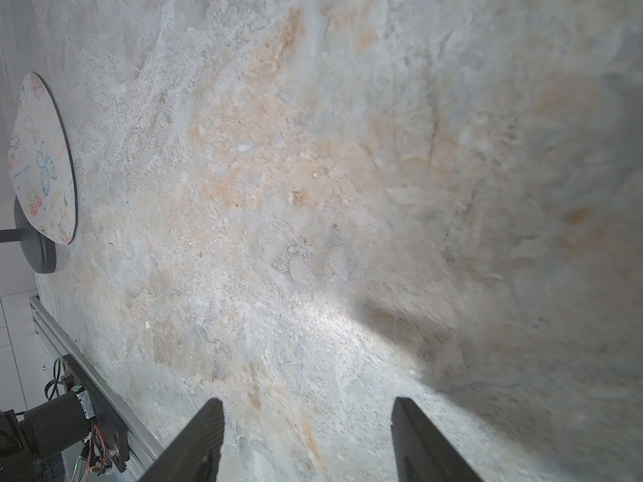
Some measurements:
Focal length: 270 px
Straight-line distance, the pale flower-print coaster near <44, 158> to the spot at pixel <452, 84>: 449 mm.
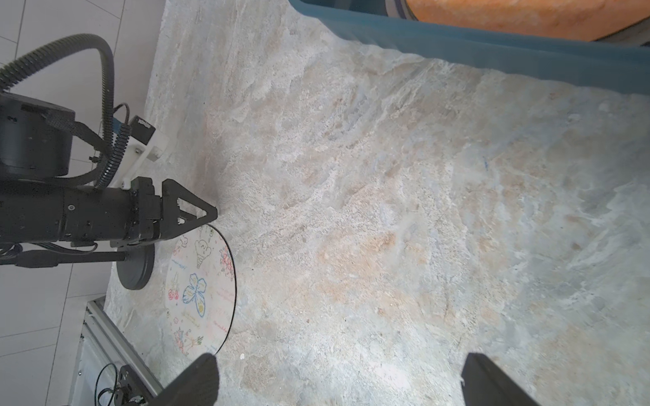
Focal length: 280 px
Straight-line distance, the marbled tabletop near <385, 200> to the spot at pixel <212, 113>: 325 mm.
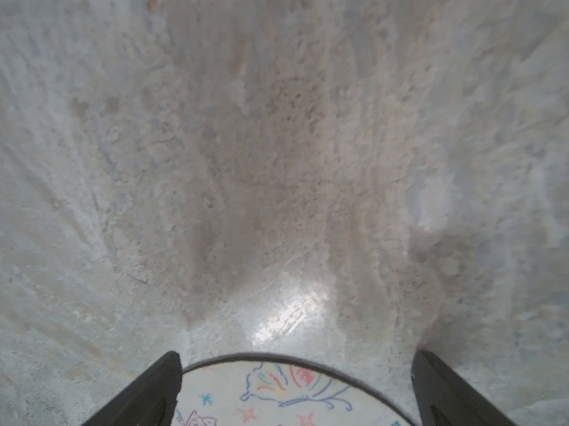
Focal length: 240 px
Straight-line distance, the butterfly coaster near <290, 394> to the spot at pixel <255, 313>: 45 mm.
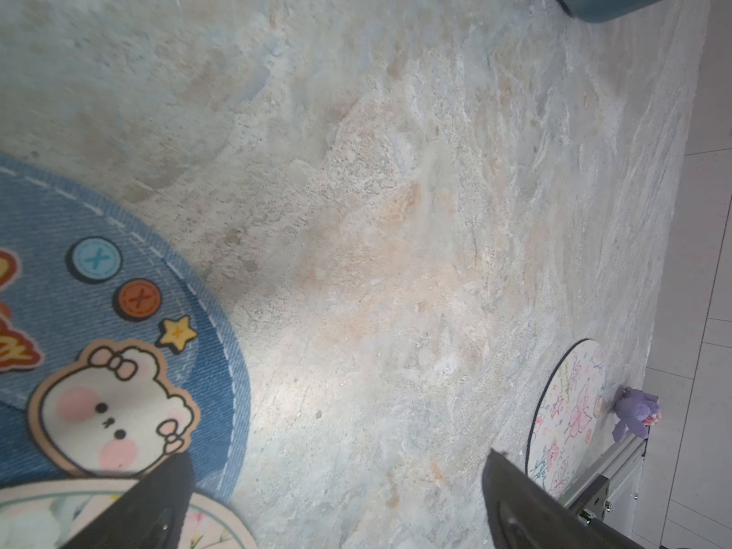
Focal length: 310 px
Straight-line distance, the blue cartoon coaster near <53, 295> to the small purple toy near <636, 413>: 590 mm.
